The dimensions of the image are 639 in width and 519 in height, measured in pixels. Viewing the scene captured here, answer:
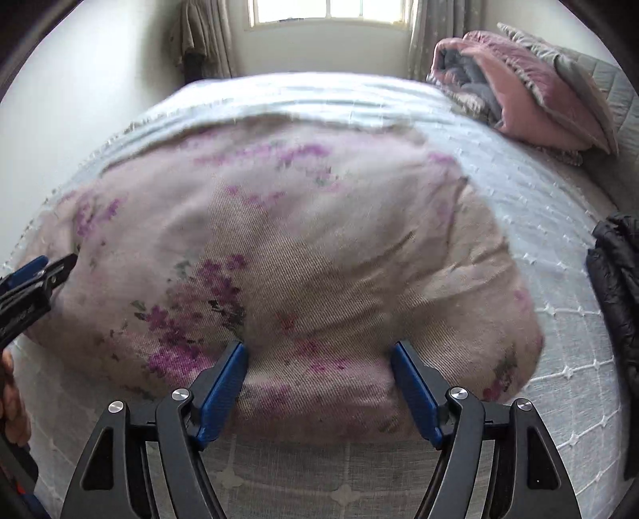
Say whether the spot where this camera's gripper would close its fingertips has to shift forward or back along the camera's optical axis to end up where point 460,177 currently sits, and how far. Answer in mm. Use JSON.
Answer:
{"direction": "forward", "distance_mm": 40}

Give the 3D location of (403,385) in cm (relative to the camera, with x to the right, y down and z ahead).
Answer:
(3.4, 4.4, 9.2)

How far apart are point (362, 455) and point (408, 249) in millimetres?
128

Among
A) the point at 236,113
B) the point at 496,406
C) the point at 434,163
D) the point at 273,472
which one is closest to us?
the point at 496,406

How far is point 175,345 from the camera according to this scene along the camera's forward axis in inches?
3.75

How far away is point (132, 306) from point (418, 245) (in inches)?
6.24

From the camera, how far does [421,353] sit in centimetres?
10.7

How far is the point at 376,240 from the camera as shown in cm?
12.8

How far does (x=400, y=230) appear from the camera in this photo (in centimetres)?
13.4

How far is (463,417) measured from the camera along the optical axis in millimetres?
58

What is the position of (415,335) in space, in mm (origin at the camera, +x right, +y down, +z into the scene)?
(46, 27, 111)

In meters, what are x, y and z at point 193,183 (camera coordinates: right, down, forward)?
(-0.096, -0.072, 0.156)

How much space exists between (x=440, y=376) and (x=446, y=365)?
2.6cm

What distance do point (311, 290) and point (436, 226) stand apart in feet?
0.296

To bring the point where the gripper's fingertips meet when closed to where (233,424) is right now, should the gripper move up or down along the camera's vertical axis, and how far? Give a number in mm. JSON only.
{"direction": "down", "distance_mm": 28}

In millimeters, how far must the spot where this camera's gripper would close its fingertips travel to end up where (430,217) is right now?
103

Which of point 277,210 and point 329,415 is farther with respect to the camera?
point 277,210

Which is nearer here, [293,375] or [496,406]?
[496,406]

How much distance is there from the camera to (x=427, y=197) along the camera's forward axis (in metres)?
0.150

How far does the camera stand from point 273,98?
1.877 feet

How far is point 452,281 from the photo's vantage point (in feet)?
0.404

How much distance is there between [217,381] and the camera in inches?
3.09

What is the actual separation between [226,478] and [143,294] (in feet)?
0.414

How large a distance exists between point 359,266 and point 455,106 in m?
0.929

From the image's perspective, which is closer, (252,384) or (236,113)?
(252,384)

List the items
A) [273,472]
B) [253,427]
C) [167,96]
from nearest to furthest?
1. [253,427]
2. [273,472]
3. [167,96]

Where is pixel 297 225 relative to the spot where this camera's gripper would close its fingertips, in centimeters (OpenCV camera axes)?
(-1.4, -6.6, 0.0)
